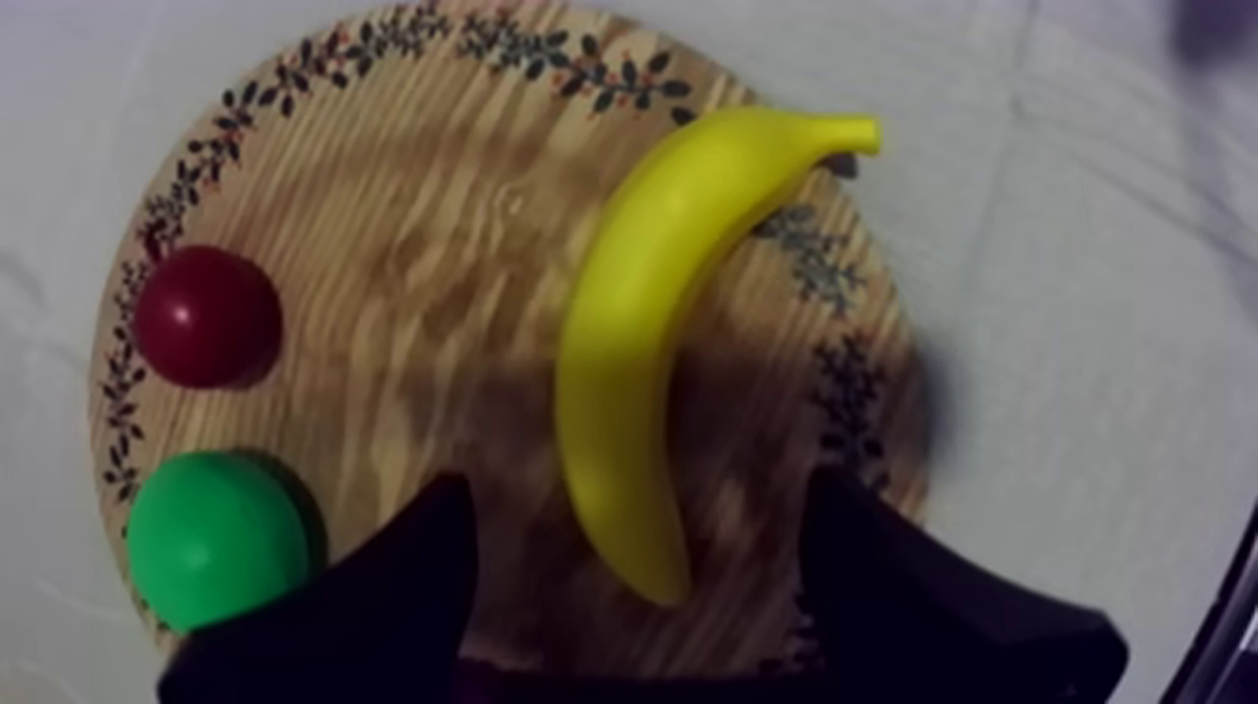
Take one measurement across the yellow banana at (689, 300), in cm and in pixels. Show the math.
True size ~ 13.7 cm
Edges: (587, 538), (772, 109)
Size in the image = sqrt((772 - 587)**2 + (538 - 109)**2) = 467 px
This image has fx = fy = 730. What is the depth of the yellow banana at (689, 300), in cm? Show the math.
Depth = focal length * true size / size in the image = 730 * 13.7 / 467 = 21.4 cm
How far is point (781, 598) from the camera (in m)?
0.22
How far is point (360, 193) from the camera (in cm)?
25.0
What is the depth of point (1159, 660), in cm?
20.9
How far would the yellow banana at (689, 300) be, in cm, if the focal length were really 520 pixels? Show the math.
Depth = focal length * true size / size in the image = 520 * 13.7 / 467 = 15.3 cm
